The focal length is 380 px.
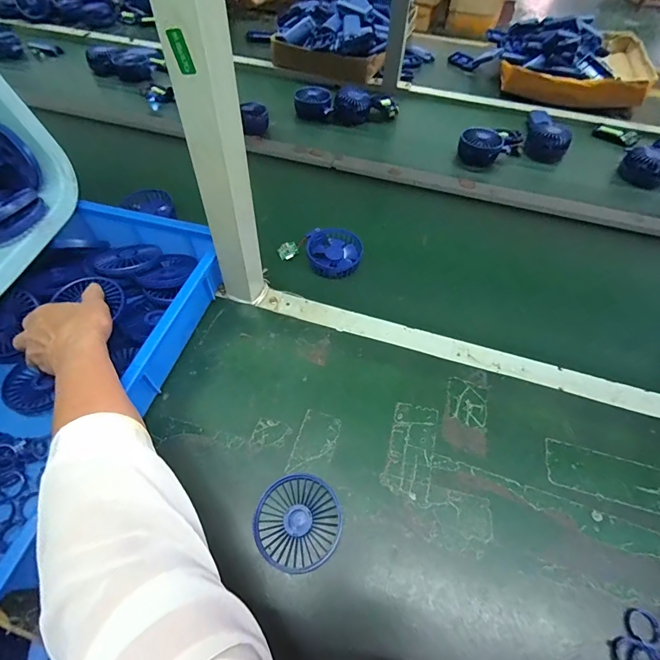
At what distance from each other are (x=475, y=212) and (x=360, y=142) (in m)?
0.35

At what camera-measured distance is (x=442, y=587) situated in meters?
0.36

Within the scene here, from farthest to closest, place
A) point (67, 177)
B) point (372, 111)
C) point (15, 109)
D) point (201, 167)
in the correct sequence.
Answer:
1. point (372, 111)
2. point (67, 177)
3. point (15, 109)
4. point (201, 167)

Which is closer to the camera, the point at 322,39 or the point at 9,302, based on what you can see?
the point at 9,302

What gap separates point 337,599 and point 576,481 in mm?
283

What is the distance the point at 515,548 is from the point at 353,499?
6.60 inches

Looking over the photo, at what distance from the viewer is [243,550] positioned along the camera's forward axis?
14.35 inches

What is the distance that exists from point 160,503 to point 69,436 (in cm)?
8.3

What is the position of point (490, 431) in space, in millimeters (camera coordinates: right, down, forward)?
(189, 119, 443)

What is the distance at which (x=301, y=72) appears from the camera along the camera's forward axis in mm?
1016

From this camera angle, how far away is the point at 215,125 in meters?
0.34

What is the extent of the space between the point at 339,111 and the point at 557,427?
31.12 inches

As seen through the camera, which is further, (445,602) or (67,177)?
(67,177)

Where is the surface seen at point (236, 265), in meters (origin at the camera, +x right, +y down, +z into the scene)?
(-0.118, -0.081, 0.477)

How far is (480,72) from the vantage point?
1.03 metres

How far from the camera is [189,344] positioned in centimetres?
50.1

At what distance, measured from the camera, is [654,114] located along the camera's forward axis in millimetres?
904

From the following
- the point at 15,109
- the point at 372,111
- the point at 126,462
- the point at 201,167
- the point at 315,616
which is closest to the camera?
the point at 126,462

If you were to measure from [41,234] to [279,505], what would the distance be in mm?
457

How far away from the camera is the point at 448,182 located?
728 mm

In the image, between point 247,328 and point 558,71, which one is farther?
point 558,71

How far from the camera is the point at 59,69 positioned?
1013 millimetres

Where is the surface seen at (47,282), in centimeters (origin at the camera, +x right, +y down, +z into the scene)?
(-37.6, -6.3, 50.3)
